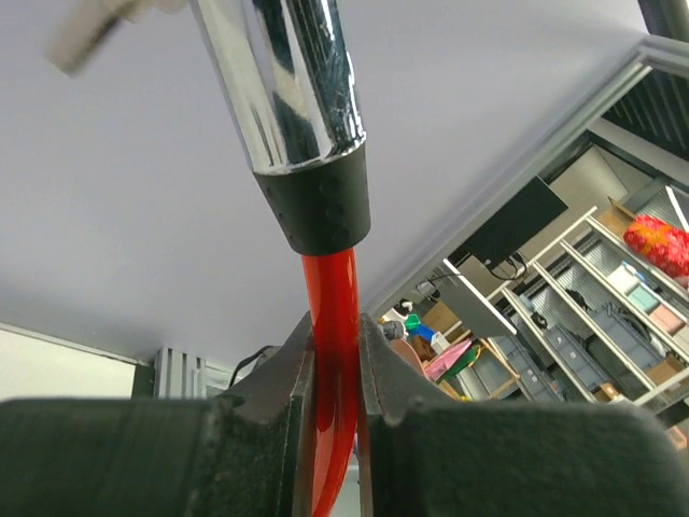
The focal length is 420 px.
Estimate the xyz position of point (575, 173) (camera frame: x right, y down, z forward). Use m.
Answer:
(2.353, -0.928, 4.277)

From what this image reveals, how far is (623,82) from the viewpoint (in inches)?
25.64

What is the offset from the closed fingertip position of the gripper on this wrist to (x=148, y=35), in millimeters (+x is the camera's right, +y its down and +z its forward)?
(-224, -280, 323)

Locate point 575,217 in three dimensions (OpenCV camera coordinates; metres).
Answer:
(2.237, -0.460, 4.070)

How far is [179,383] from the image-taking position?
74.4 cm

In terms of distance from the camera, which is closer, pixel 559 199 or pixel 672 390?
pixel 559 199

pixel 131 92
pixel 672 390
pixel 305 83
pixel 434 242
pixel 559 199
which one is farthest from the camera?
pixel 672 390

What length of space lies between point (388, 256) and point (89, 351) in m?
0.539

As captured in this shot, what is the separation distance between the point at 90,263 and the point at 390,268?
1.662 ft

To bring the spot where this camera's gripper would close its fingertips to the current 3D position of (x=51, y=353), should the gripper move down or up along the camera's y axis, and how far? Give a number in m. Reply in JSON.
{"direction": "down", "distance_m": 0.116}

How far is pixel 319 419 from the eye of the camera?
111 millimetres

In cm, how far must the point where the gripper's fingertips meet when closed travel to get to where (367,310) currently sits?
70.4

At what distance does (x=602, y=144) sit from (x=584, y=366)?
2335mm

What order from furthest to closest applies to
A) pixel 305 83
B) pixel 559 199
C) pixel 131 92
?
pixel 559 199, pixel 131 92, pixel 305 83

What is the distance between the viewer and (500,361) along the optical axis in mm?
3757

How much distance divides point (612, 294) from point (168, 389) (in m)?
3.721

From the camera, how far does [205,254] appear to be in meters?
0.680

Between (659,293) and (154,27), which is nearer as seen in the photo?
(154,27)

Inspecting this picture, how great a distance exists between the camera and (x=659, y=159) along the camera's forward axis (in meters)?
3.798

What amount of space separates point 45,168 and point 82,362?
300mm

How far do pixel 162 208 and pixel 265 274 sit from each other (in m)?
0.207

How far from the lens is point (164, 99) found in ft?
1.706

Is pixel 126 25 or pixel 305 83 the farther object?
pixel 126 25

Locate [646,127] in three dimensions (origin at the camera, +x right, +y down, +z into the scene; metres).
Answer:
(2.893, -1.317, 3.993)

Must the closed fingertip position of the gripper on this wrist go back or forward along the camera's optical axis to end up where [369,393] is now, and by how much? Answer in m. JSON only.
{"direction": "back", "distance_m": 0.072}

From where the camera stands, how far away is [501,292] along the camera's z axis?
4.202m

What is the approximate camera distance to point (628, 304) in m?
3.310
